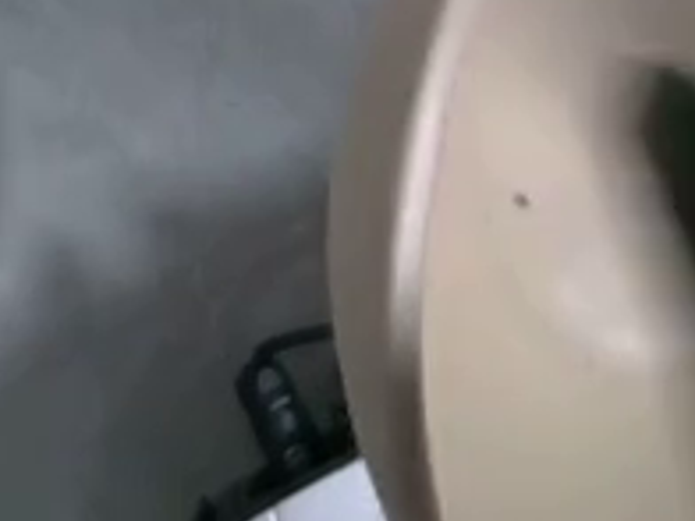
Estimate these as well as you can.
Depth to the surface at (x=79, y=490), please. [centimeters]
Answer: It's about 72.9 centimetres away.
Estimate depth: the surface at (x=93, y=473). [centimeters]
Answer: Approximately 73.0 centimetres.
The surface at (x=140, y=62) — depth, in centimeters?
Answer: 71.5 centimetres or so.
